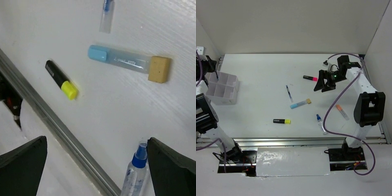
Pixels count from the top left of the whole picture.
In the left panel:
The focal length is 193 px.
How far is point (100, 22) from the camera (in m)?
0.30
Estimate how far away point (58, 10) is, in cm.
36.2
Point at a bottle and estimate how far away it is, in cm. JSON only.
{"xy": [135, 177], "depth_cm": 31.5}
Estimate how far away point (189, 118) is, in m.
0.25
